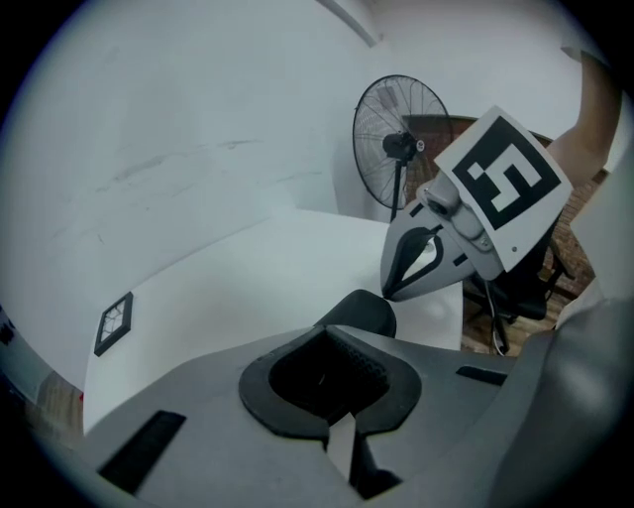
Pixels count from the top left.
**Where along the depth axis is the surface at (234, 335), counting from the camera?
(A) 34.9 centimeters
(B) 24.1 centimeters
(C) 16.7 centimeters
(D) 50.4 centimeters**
(C) 16.7 centimeters

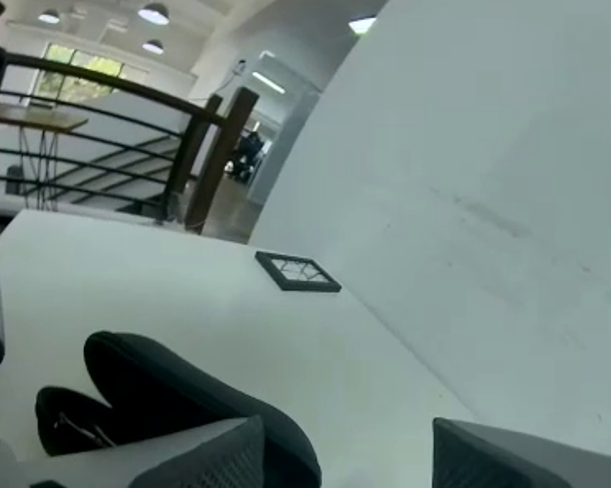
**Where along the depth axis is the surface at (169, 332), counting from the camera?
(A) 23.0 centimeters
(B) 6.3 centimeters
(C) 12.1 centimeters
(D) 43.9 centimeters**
(A) 23.0 centimeters

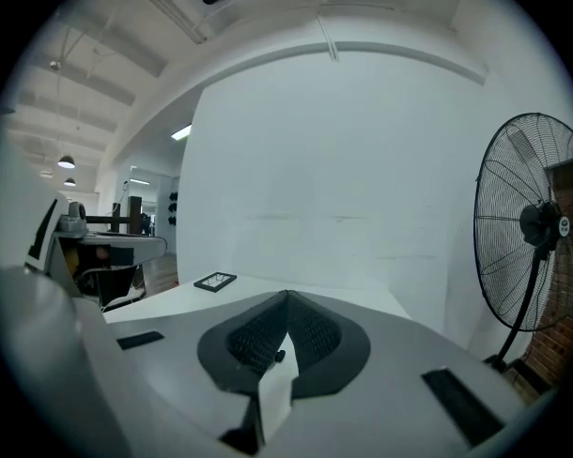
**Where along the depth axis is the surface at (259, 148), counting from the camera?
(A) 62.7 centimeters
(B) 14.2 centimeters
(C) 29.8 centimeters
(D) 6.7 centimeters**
(A) 62.7 centimeters

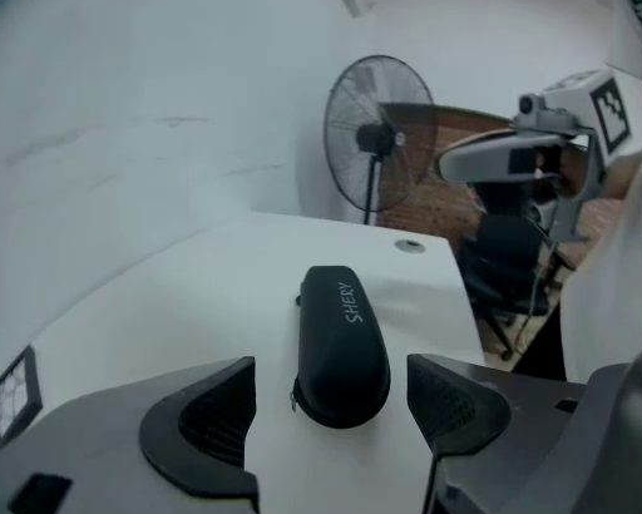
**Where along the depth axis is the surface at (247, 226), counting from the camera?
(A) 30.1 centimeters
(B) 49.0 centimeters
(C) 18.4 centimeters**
(B) 49.0 centimeters

